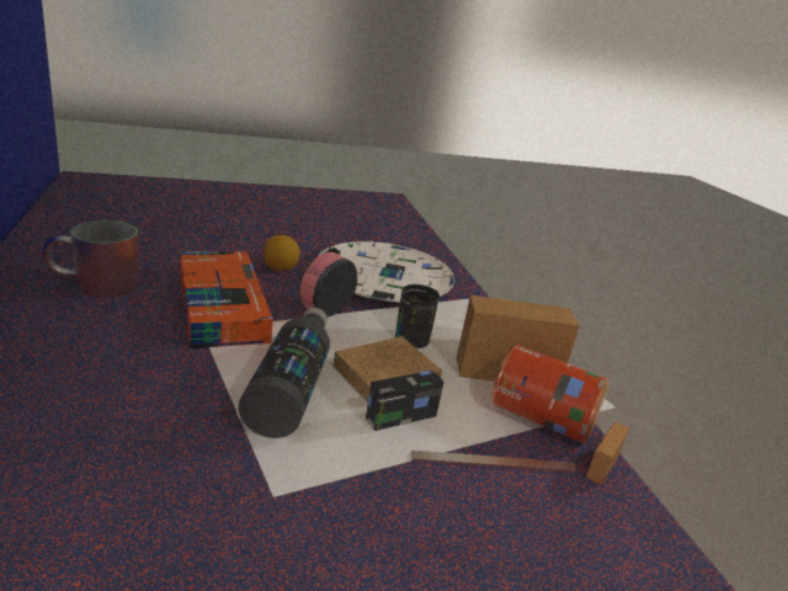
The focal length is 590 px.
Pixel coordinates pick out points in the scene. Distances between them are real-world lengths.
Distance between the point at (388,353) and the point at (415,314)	2.8 inches
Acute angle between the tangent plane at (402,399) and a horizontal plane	90°
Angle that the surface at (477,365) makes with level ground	90°
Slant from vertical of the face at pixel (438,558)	90°
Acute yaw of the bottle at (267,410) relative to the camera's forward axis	2°
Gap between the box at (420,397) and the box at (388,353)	0.7 inches
